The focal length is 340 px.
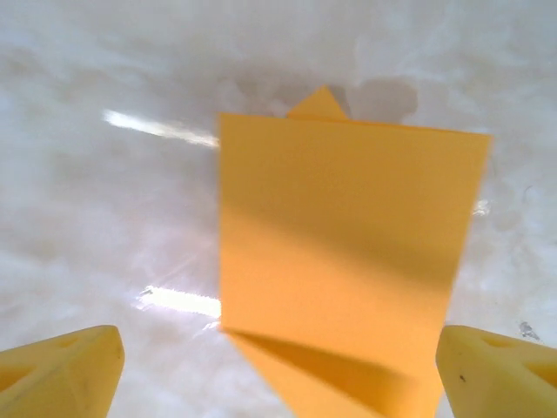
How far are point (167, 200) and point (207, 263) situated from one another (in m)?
0.034

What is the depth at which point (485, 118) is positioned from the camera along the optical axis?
0.146m

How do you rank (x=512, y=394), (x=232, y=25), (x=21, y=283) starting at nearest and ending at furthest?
(x=512, y=394), (x=232, y=25), (x=21, y=283)

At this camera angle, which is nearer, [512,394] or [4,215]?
[512,394]

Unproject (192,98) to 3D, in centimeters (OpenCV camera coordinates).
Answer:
(-3.6, -4.8, 14.4)

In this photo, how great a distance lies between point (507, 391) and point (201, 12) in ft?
0.513

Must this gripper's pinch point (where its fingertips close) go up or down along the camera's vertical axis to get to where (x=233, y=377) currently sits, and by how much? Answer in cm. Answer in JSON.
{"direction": "down", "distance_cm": 4.7}

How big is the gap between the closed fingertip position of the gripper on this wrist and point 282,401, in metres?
0.099

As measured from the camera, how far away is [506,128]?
0.147 m

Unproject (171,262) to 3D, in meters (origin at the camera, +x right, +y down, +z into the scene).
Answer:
(-0.049, 0.023, 0.158)

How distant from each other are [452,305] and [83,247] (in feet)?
0.577

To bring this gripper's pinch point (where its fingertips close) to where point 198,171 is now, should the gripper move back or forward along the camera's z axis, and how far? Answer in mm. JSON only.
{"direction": "forward", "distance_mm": 57}

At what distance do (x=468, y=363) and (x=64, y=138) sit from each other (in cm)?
16.7

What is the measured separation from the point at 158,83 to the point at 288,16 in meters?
0.060

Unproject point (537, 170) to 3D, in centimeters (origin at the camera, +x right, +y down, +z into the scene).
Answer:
(11.5, -1.9, 15.0)

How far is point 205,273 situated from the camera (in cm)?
15.9

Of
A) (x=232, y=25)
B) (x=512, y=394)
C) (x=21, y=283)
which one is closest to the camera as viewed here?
(x=512, y=394)

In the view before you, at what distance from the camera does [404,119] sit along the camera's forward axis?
14.6 cm

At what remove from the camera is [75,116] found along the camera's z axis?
14.6 cm

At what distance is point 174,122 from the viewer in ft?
0.479

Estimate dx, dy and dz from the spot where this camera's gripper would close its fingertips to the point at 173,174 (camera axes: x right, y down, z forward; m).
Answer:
(-0.047, -0.052, 0.057)

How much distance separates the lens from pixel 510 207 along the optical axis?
0.503 ft

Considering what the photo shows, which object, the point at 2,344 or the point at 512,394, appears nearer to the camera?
the point at 512,394

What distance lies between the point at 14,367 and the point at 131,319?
9.7 centimetres

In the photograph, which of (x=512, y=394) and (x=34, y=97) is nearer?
(x=512, y=394)

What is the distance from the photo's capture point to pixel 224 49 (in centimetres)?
14.0

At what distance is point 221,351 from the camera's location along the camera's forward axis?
16.7 cm
